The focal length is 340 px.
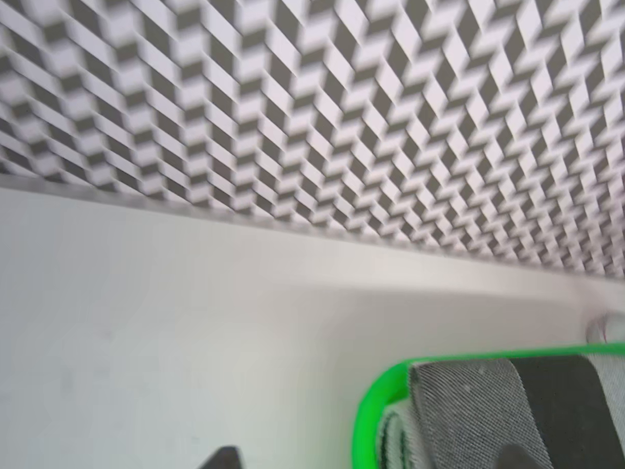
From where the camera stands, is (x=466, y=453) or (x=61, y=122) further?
(x=61, y=122)

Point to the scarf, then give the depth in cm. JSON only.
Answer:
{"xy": [575, 434], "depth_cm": 23.5}

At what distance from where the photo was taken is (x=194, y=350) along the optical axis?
334mm

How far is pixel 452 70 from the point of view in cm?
33.5

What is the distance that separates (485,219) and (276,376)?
363 mm

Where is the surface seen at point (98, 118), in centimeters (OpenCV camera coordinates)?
(-21.5, -10.9, 36.8)

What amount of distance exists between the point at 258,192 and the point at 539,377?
347 millimetres

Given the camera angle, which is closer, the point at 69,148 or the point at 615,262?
the point at 69,148

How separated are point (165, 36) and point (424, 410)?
34.9cm

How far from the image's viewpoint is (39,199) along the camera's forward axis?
41.9 centimetres

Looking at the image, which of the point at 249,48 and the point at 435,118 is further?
the point at 435,118

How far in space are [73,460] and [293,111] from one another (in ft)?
1.107

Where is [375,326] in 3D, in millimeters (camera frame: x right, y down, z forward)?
(79, 106, 409)

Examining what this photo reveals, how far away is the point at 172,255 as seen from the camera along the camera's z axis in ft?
1.342

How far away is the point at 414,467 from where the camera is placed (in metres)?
0.212

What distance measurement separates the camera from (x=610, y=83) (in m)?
0.337

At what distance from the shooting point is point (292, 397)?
0.322 m

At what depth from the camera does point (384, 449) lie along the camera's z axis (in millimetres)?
230
